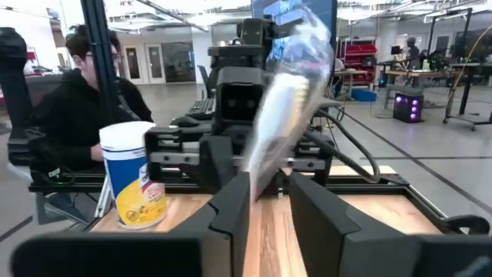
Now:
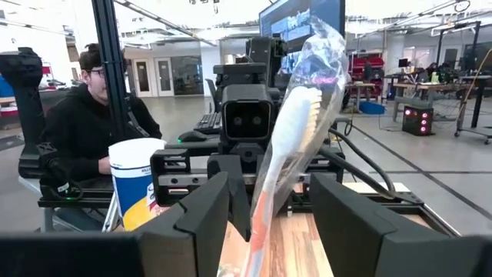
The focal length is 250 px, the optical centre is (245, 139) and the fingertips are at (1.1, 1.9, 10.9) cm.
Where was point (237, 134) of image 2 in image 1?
[230, 116]
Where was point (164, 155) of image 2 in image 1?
[157, 133]
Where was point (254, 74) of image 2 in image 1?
[249, 56]
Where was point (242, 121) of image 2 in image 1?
[236, 103]
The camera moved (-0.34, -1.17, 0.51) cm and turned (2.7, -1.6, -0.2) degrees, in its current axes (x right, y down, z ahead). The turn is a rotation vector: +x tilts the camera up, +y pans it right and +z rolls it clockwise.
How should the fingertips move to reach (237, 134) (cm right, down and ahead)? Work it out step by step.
Same point in image 1: (230, 116)
Lens distortion: small
Corrected for the turn = (230, 116) rotated by (-2.7, 1.6, 0.2) degrees = (237, 128)
Disparity in y = 128 − 134 = -6 px, too small to triangulate
Depth ≈ 25.2 cm
Right of the camera = (x − centre x) × depth / focal length = (237 − 245) × 25.2 / 250 = -0.8 cm
Down from the camera = (y − centre y) × depth / focal length = (134 − 139) × 25.2 / 250 = -0.5 cm
Offset = (right, down, depth) − fingertips = (-0.8, -0.5, 25.2) − (1.1, 1.9, 10.9) = (-1.9, -2.4, 14.3) cm
Between the fingers? no
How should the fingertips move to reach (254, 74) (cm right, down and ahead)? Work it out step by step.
Same point in image 1: (249, 56)
Lens distortion: small
Corrected for the turn = (249, 56) rotated by (-2.7, 1.6, 0.2) degrees = (256, 69)
Disparity in y = 69 − 74 = -5 px, too small to triangulate
Depth ≈ 29.2 cm
Right of the camera ≈ 0.9 cm
Down from the camera ≈ -7.6 cm
Offset = (right, down, depth) − fingertips = (0.9, -7.6, 29.2) − (1.1, 1.9, 10.9) = (-0.2, -9.5, 18.3) cm
Between the fingers? no
